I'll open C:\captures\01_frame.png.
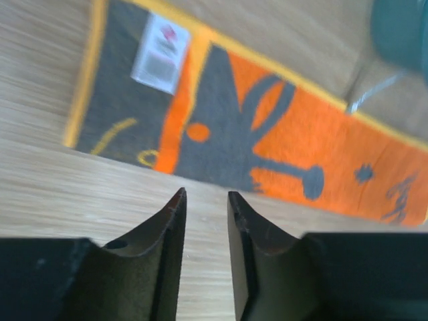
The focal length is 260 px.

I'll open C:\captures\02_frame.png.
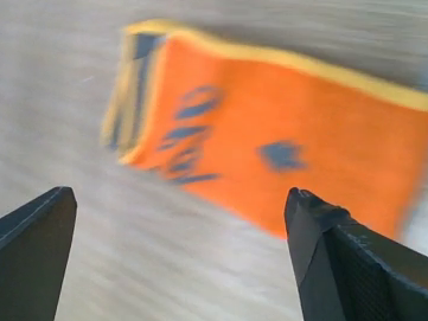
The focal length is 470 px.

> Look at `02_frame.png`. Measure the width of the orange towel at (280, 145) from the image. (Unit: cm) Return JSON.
{"estimate_cm": 12.9}
